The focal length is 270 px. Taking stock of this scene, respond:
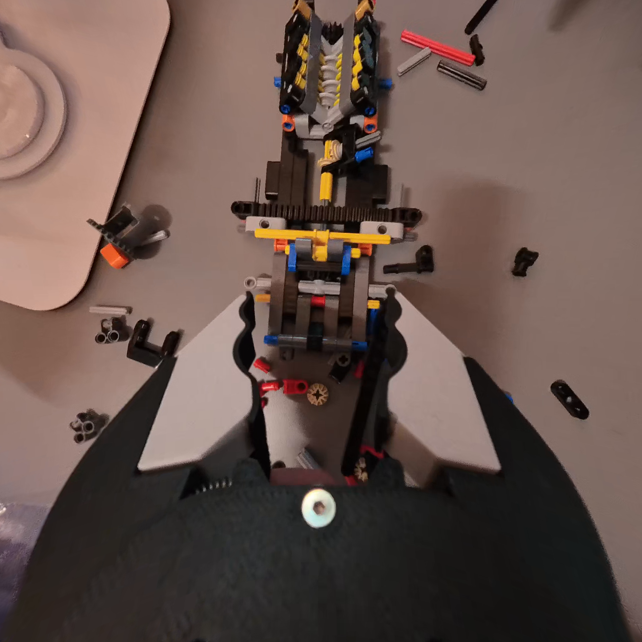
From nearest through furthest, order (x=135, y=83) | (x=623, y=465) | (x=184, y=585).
(x=184, y=585) < (x=623, y=465) < (x=135, y=83)

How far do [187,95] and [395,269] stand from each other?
176mm

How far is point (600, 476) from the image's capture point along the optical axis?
153mm

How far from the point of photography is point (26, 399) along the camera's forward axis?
0.169 m

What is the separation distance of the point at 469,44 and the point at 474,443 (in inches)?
9.24

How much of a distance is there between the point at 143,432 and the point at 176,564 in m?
0.033

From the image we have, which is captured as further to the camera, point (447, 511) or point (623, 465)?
point (623, 465)

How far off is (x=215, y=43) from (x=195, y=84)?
0.030 meters

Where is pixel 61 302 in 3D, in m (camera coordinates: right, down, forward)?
(-0.162, -0.012, 0.168)

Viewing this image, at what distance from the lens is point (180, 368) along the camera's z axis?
8.5cm

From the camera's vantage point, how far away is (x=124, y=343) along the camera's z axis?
0.555 feet

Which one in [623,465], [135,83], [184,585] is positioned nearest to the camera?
[184,585]

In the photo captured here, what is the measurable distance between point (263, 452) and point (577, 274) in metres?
0.213

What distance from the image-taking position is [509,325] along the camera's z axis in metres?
0.159

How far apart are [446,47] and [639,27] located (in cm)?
11.8

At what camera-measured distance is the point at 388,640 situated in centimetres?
3.6

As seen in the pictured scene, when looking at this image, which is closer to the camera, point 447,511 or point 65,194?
point 447,511

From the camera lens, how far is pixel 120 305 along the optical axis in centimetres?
17.0

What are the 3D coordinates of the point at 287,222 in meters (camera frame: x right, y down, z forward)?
(-0.018, -0.055, 0.150)

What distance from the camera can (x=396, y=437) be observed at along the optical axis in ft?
0.225

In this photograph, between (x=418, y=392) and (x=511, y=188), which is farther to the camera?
(x=511, y=188)

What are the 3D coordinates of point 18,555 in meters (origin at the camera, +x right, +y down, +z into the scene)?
(-0.180, 0.139, 0.161)

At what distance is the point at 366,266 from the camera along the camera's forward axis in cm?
14.9
